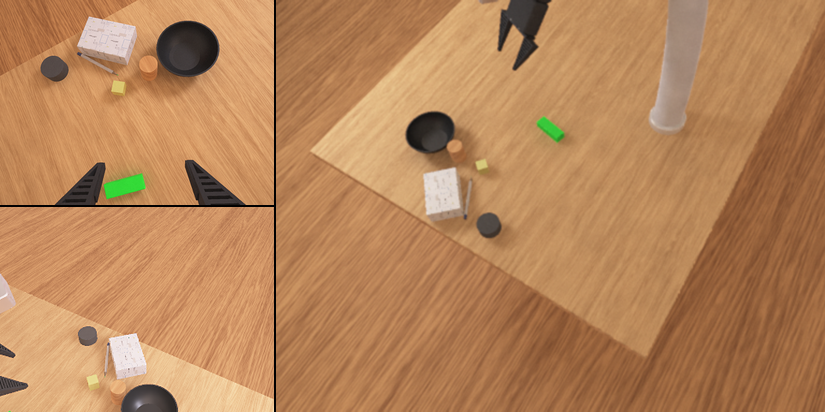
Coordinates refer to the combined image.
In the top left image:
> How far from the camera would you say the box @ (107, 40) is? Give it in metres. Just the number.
0.396
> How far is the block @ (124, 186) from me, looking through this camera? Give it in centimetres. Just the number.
34.2
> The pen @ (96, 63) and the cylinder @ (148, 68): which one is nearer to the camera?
cylinder
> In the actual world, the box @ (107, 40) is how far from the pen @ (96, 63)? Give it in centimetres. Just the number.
5.9
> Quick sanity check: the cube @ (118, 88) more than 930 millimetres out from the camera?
nope
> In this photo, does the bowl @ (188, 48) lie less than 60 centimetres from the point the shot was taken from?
yep
